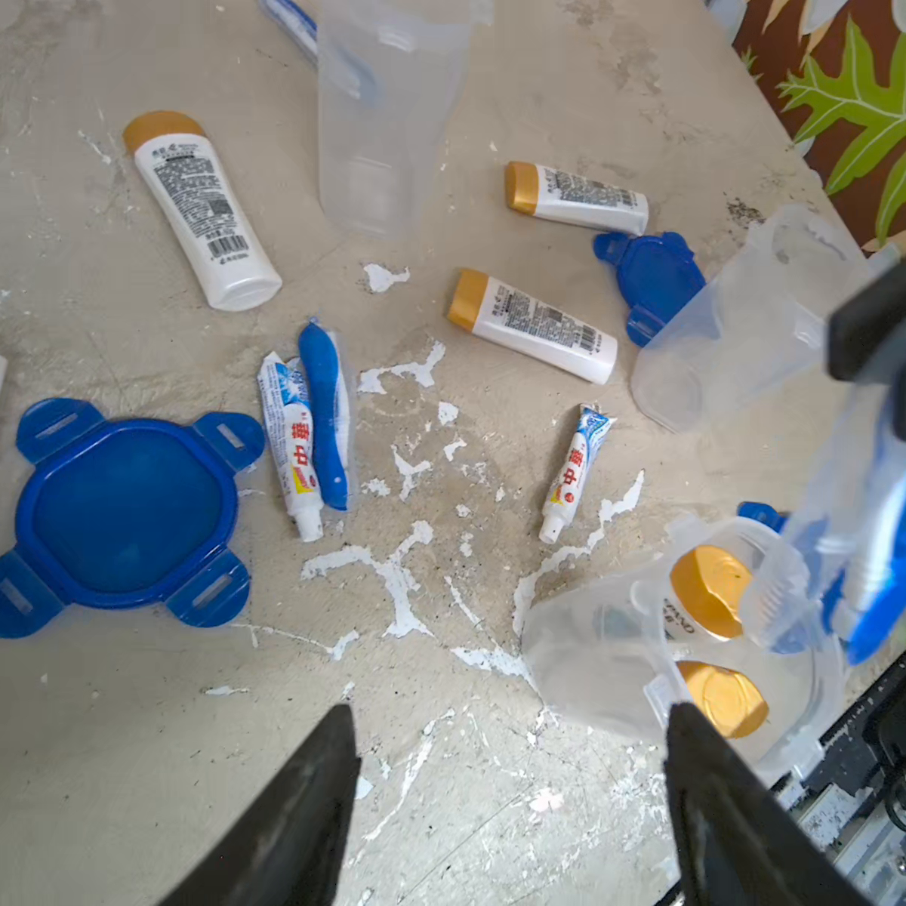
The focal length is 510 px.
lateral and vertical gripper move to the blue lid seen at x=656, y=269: Right: 12.0 centimeters, up: 2.0 centimeters
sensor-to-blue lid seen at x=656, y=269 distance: 42.7 centimeters
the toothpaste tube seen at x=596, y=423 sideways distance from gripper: Right: 5.5 centimeters
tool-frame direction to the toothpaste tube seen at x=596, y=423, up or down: Down
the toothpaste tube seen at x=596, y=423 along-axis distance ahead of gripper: 25.0 centimeters
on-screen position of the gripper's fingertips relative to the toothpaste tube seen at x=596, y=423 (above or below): Below
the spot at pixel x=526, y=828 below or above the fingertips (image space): Below
